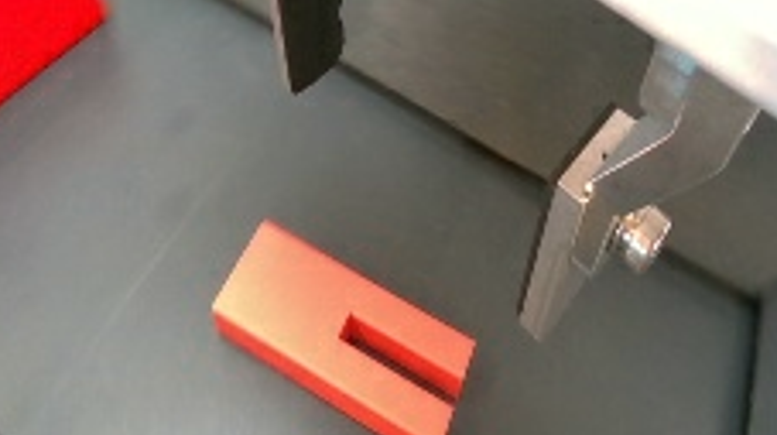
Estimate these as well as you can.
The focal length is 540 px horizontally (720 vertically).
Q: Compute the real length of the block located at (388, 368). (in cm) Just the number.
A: 9.9
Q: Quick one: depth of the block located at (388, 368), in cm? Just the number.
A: 22.5
